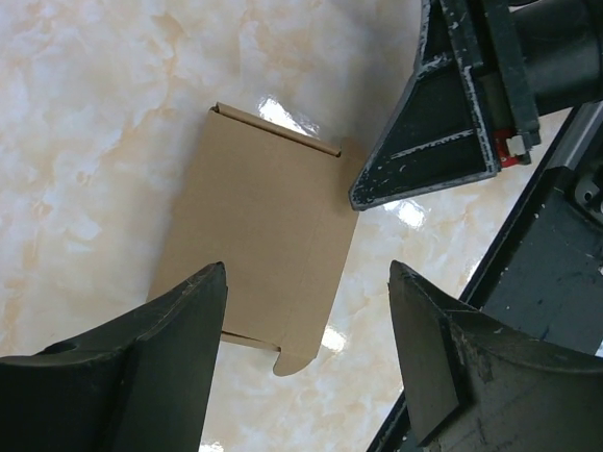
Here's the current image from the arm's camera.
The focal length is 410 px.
### If you measured straight from pixel x=584, y=311 to the paper box located at x=261, y=236 with a ruler, what would you get?
11.0 inches

### Give me the depth of the paper box located at x=261, y=236.
9.8 inches

### depth from camera for pixel x=584, y=311
13.1 inches

### From this vantage point, how far off is pixel x=50, y=366?
2.0 inches

### Relative to the camera, is pixel x=66, y=270 farther off than pixel x=520, y=299? Answer yes or no.
no

